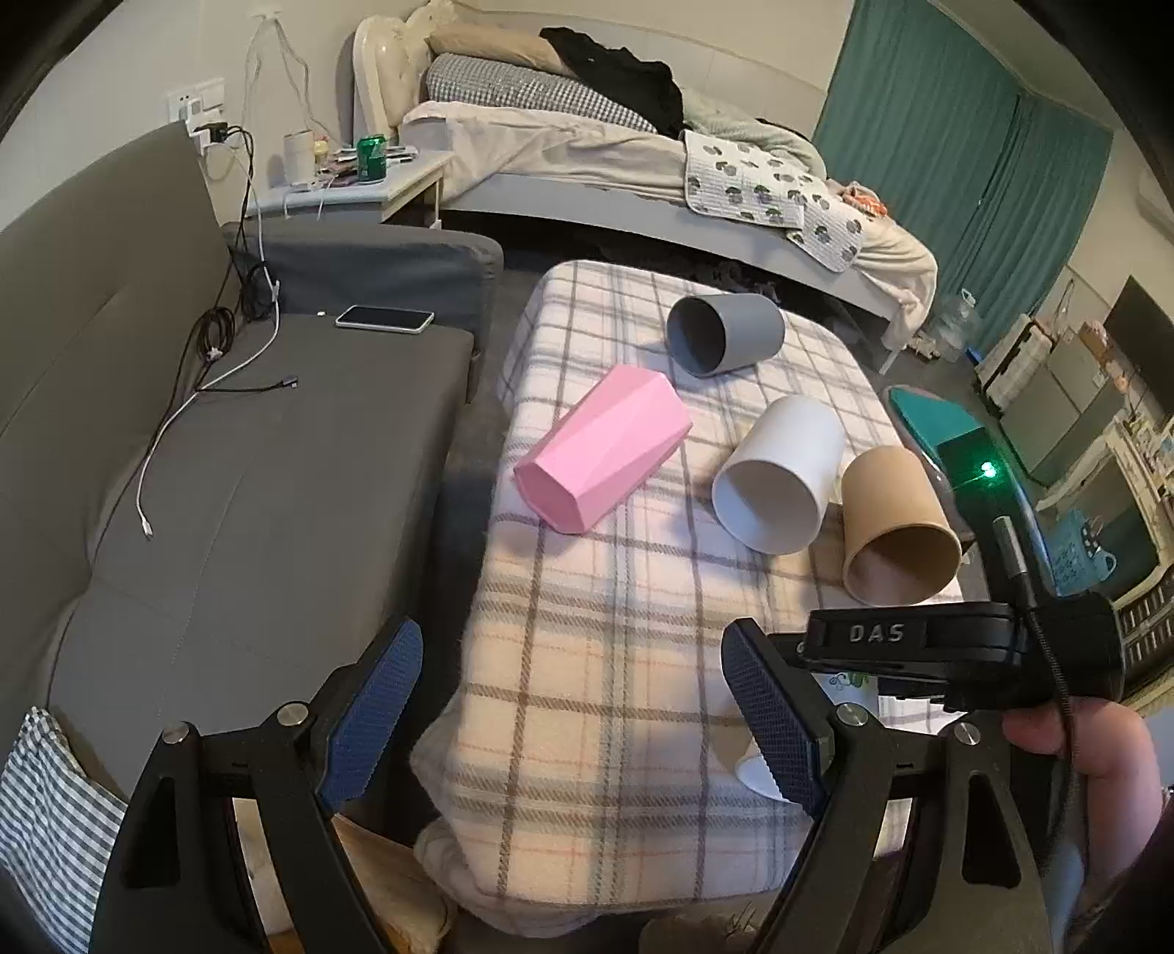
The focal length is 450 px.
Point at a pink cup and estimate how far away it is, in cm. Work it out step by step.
Position in the image: (629, 422)
Endpoints: (538, 513), (669, 384)
Span in pixels = √((669 - 538)² + (513 - 384)²) = 184 px
Real span ≈ 10.7 cm
Depth = focal length · real span / span in pixels = 450 · 10.7 / 184 = 26.2 cm
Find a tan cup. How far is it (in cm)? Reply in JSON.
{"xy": [902, 555], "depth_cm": 26.8}
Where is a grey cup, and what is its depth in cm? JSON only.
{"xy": [711, 332], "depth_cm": 36.5}
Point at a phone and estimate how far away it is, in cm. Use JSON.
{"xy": [360, 316], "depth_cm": 67.0}
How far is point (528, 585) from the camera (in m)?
0.237
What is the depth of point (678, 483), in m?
0.298
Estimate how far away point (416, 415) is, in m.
0.567
